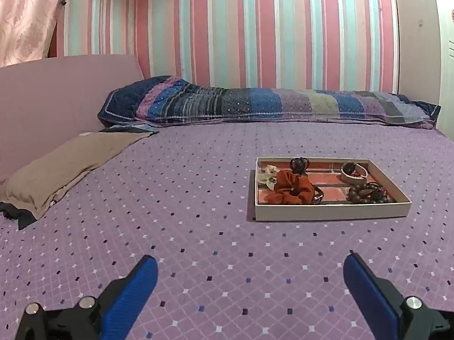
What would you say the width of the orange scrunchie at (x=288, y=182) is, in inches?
3.1
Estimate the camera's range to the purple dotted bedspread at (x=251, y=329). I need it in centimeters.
22.3
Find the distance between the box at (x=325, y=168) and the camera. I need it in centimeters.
61.4
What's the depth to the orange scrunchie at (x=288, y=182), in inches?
17.8
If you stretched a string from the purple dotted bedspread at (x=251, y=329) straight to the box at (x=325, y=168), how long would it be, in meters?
0.494
